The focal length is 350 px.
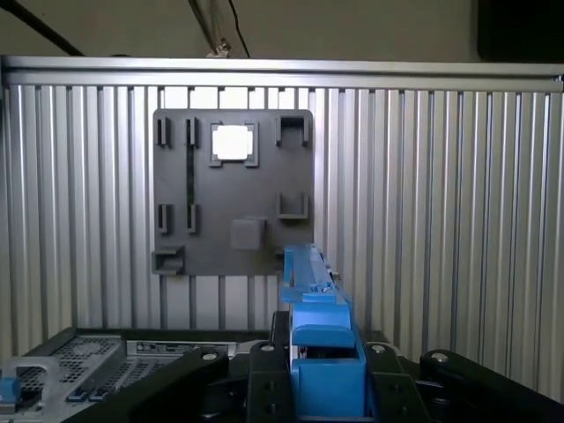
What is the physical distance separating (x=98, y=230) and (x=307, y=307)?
1.356ft

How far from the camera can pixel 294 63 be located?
1.484ft

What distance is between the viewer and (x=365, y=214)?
0.469 meters

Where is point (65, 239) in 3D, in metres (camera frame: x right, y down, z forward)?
(-0.281, 0.030, 0.450)

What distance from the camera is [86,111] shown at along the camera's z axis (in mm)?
456

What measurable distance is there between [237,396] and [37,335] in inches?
18.39

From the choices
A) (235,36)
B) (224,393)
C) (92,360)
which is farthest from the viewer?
(235,36)

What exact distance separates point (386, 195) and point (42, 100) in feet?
1.551

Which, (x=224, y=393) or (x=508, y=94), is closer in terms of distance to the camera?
(x=224, y=393)

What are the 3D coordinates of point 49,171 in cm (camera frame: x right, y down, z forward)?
(-30.2, -5.9, 45.1)

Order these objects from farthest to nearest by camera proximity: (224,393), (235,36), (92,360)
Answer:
(235,36) > (92,360) > (224,393)

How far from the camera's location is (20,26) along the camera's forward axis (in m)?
1.218

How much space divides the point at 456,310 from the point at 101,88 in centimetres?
56.3

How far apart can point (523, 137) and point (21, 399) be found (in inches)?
25.43

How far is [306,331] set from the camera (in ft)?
0.369

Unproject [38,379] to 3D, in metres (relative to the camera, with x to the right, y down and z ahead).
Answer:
(-0.231, 0.155, 0.328)

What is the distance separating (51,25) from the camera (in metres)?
1.245

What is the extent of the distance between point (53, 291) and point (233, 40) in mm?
1129

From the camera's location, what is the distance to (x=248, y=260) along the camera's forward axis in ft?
1.484

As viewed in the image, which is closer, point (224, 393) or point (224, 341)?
point (224, 393)

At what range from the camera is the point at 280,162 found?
452mm

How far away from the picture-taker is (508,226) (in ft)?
1.550

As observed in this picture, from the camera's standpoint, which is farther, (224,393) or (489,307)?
(489,307)
